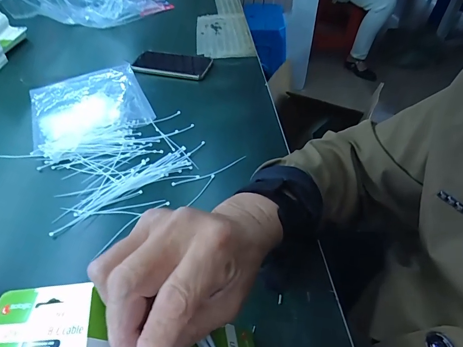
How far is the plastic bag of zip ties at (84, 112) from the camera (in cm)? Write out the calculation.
Edges: (32, 152), (149, 102)
Actual size across the view ≈ 23.0 cm
Size in the image = √((149 − 32)² + (152 − 102)²) = 127 px
Focal length ≈ 310 px
Depth = focal length × actual size ÷ size in the image = 310 × 23.0 ÷ 127 = 56.1 cm
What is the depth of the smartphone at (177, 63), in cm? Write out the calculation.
Edges: (135, 59), (208, 69)
Actual size across the view ≈ 15.6 cm
Size in the image = √((208 − 135)² + (69 − 59)²) = 74 px
Depth = focal length × actual size ÷ size in the image = 310 × 15.6 ÷ 74 = 65.4 cm
